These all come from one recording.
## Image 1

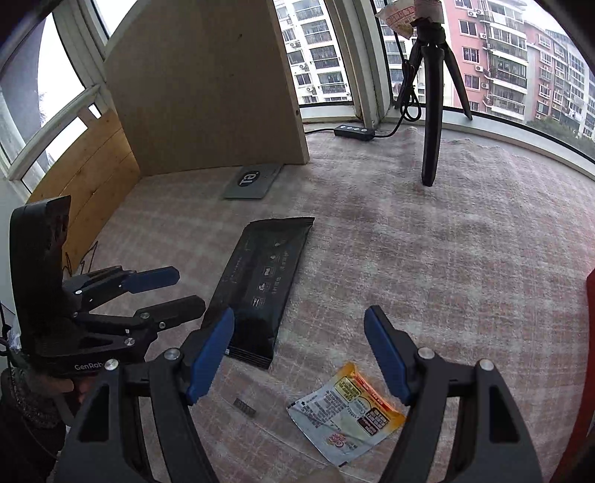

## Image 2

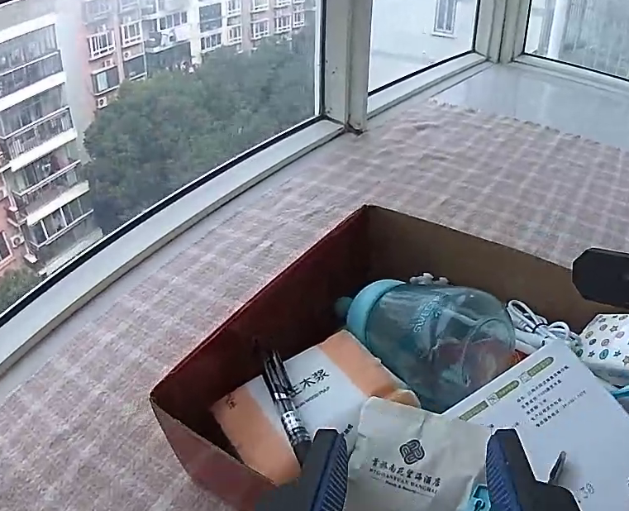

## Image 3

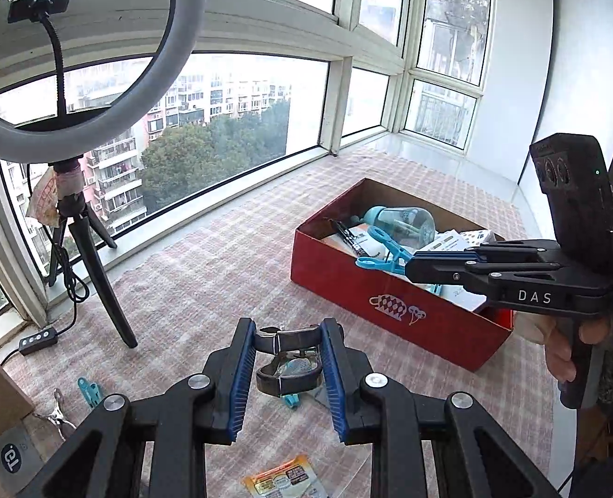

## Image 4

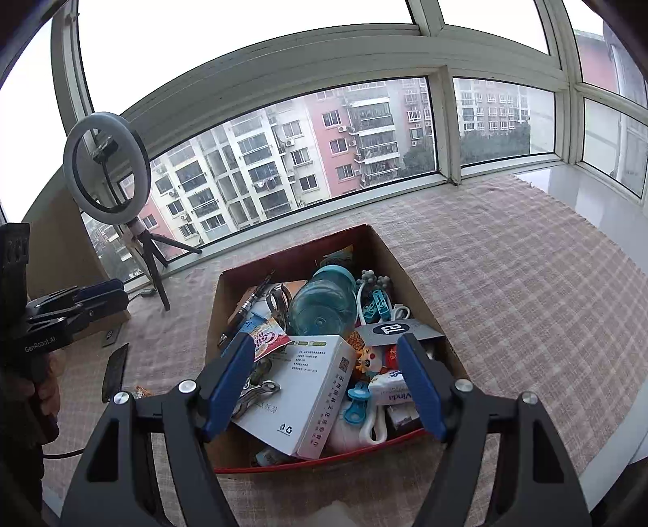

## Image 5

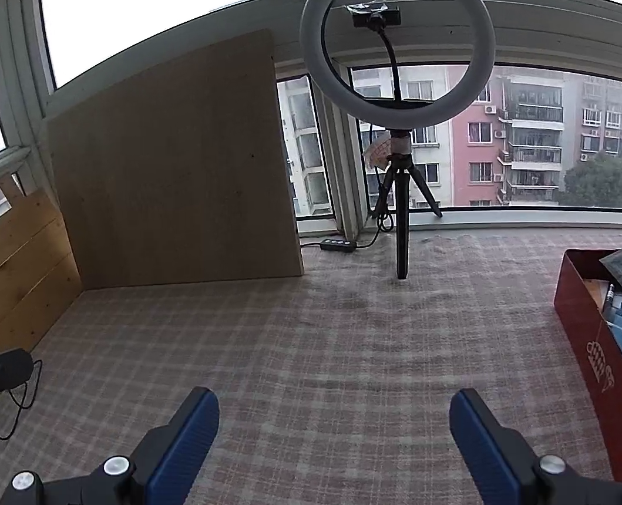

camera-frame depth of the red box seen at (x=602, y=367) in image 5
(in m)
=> 0.260 meters
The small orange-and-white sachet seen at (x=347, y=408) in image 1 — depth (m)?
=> 0.123 meters
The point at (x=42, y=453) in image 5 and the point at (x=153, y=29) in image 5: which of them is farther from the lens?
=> The point at (x=153, y=29) in image 5
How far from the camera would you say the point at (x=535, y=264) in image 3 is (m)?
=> 0.132 meters
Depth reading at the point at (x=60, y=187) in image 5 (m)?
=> 0.667 meters
